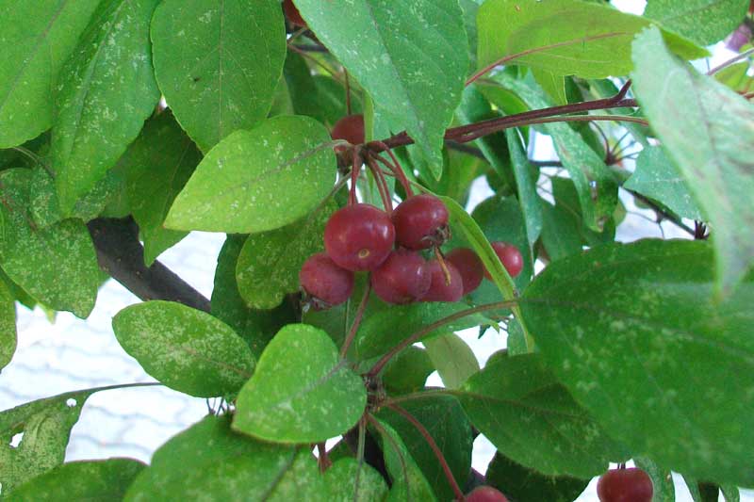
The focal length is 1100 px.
The z-distance from the camera to the dark red fruit @ (359, 237) is 23 centimetres.
From the viewpoint of this photo, the green leaf @ (225, 468) is 21 centimetres away.
Looking through the camera, the spot at pixel (122, 29) is about 24 centimetres away.
Seen from the camera, the spot at pixel (181, 62) lies at a depth of 24 centimetres.
Depth comparison of the spot at pixel (395, 322) and the spot at pixel (576, 363): the farther is the spot at pixel (395, 322).
